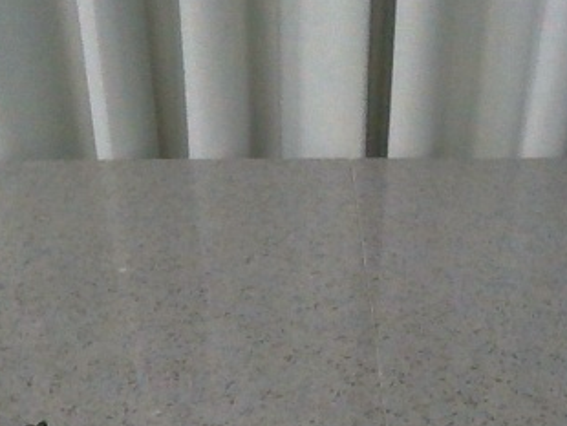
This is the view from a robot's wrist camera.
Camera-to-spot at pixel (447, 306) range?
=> 0.426 m
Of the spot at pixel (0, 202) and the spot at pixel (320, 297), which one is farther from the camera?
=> The spot at pixel (0, 202)
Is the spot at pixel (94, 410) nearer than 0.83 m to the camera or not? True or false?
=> True
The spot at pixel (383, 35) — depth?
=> 0.629 m
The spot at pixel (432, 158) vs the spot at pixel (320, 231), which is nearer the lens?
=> The spot at pixel (320, 231)
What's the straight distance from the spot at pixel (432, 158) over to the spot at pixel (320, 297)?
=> 0.277 m
